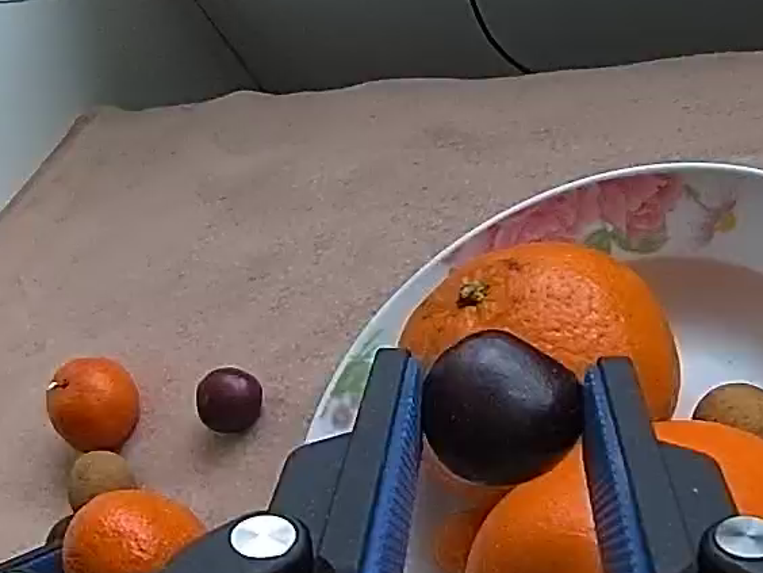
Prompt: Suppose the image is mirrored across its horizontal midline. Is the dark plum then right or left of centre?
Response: right

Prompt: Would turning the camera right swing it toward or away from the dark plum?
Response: toward

